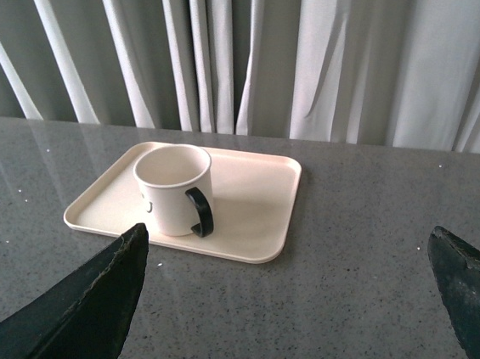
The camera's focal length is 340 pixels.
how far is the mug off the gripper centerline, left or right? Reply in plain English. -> In the left-right direction, the mug is displaced from the claw by 12.9 cm left.
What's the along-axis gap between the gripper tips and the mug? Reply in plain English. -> Counting only the direction the gripper points, the mug is ahead of the jaw tips by 30.9 cm.
